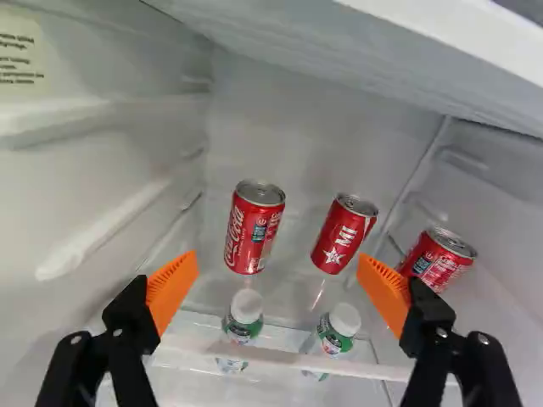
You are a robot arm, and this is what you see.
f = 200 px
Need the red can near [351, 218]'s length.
Around 10.7 cm

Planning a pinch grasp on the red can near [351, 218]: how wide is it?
Around 4.9 cm

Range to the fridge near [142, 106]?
Around 16.4 cm

